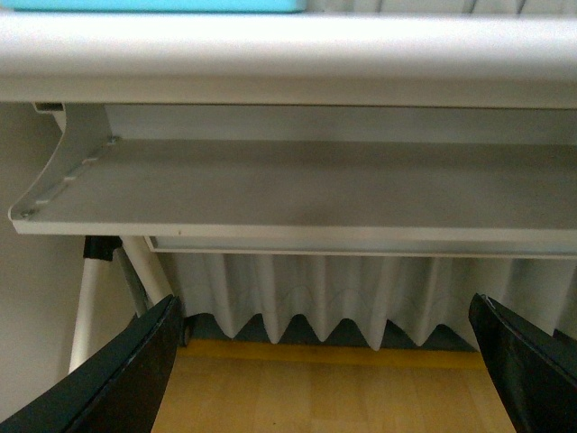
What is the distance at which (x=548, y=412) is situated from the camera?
0.074 metres

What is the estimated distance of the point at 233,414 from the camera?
0.756m

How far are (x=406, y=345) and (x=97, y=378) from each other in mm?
920

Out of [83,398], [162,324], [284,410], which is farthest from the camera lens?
[284,410]

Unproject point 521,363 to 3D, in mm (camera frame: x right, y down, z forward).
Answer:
(53, 32, 80)

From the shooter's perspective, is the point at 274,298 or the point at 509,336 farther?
the point at 274,298

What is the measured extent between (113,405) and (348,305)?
0.825 meters

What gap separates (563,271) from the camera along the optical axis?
2.710ft

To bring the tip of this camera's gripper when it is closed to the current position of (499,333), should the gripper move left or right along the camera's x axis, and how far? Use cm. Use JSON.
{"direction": "right", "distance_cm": 4.3}

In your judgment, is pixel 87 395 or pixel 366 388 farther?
pixel 366 388

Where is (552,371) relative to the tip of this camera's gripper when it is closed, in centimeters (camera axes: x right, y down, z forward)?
(4.4, 0.9, -3.0)

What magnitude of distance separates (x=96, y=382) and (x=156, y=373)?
0.020m

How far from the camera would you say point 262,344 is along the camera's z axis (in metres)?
0.888

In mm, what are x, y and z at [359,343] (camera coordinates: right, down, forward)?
(176, 300, 888)

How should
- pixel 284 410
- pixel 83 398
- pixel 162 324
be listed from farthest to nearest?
pixel 284 410 > pixel 162 324 > pixel 83 398

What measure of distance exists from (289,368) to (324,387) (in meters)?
0.089

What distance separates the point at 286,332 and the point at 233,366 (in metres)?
0.155

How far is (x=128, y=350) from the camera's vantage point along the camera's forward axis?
0.075m

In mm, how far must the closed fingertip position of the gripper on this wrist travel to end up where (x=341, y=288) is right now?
759

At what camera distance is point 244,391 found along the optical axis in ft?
2.609

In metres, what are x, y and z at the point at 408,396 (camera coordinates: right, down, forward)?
(0.264, 0.382, 0.782)

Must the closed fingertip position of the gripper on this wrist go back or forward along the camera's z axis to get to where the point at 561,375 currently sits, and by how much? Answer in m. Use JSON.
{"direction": "back", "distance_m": 0.032}

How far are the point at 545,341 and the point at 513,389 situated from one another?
0.014 metres

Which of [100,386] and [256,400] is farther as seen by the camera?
[256,400]

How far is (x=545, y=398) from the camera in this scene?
74mm

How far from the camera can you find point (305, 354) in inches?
34.16

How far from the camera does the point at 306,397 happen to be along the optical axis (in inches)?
31.01
